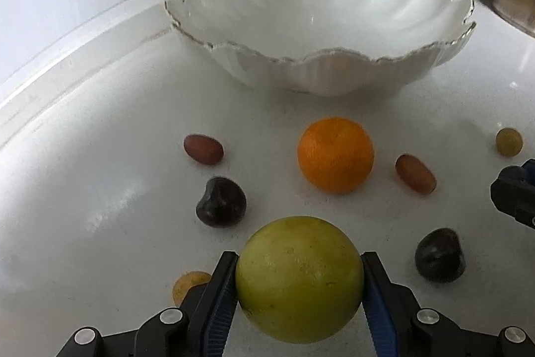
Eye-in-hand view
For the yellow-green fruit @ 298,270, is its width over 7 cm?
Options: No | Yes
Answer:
No
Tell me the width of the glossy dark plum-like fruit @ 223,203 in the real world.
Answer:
2.5 cm
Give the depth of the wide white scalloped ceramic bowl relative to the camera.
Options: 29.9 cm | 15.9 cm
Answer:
29.9 cm
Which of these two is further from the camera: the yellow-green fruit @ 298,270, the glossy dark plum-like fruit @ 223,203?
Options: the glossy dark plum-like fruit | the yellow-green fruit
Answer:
the glossy dark plum-like fruit
